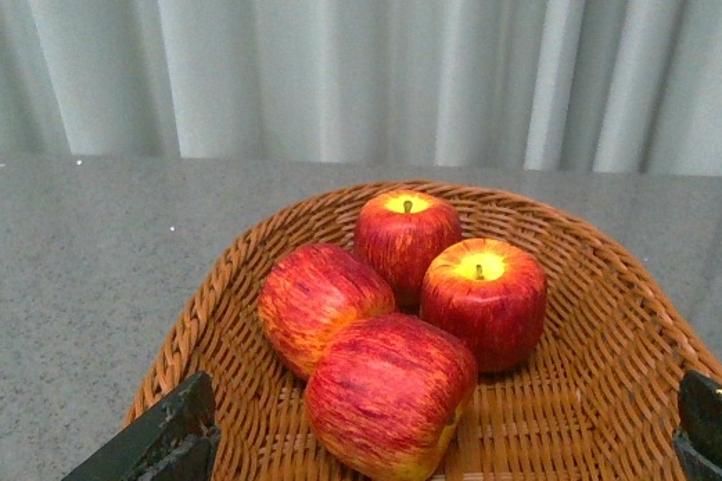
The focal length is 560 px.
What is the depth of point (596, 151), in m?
0.633
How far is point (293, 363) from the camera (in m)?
0.272
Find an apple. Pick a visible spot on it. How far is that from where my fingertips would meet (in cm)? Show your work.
Where the fingertips would meet: pixel (436, 379), depth ≈ 10.2 cm
Apple: pixel (390, 390), depth ≈ 21.7 cm
Ahead = object depth − fingertip depth = 21.7 − 10.2 = 11.5 cm
Right of the fingertips ≈ -0.8 cm
Down from the fingertips ≈ 2.8 cm
Total distance = √(ahead² + right² + down²) = √(11.5² + (-0.8)² + 2.8²) = 11.9 cm
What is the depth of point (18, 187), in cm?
55.7
